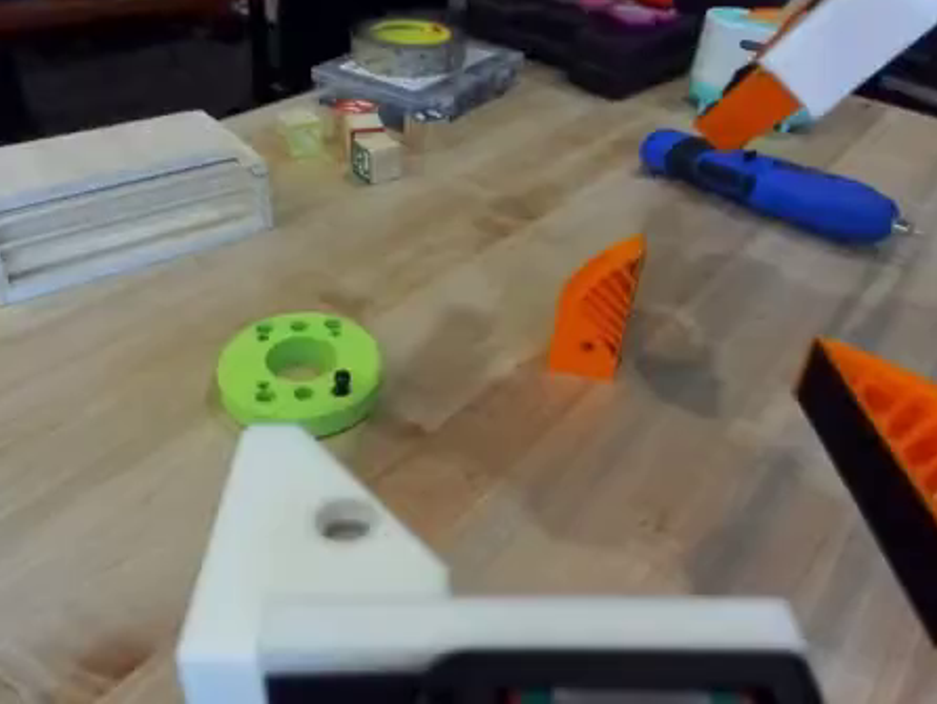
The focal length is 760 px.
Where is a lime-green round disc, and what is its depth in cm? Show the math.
Location: (288, 356)
Endpoints: (217, 375), (381, 375)
Apparent span = 381 − 217 = 164 px
True span ≈ 8.5 cm
Distance from the camera = focal length × true span ÷ apparent span = 760 × 8.5 ÷ 164 = 39.4 cm
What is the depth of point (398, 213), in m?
0.586
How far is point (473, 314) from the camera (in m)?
0.487
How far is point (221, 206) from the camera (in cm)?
54.3
